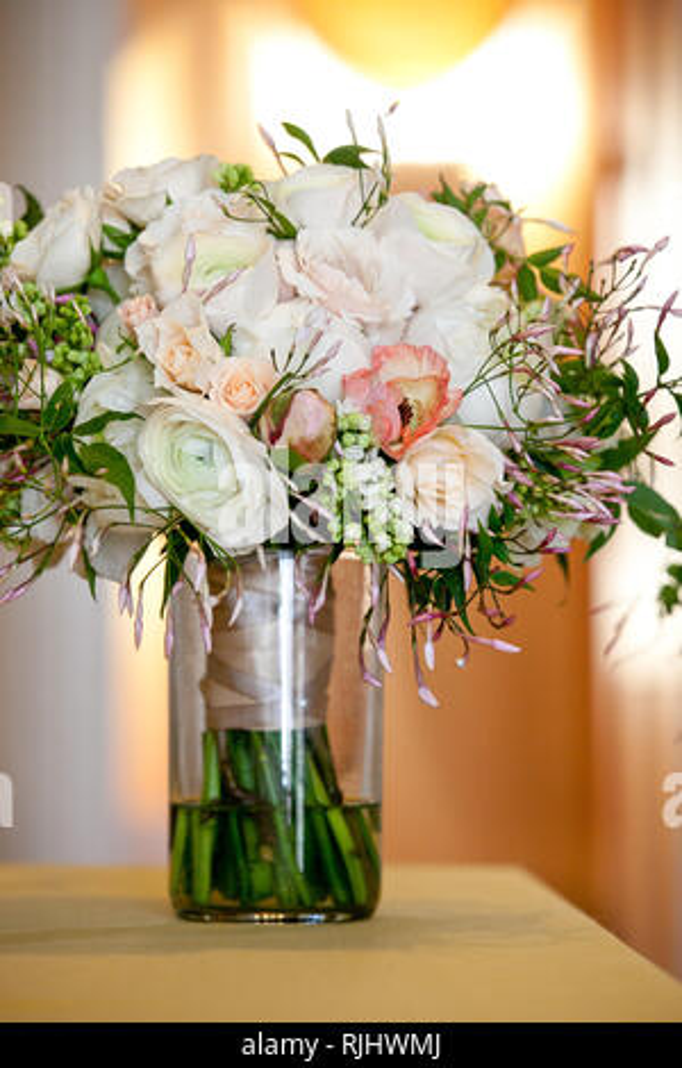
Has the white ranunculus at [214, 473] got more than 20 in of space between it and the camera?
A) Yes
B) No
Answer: A)
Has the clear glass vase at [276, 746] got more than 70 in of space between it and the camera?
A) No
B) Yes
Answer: A)
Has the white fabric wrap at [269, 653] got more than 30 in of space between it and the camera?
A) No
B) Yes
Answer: B)
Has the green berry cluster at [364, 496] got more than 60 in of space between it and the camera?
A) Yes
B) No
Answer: B)
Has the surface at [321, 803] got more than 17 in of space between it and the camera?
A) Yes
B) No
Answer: A)
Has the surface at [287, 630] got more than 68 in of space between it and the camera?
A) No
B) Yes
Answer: A)
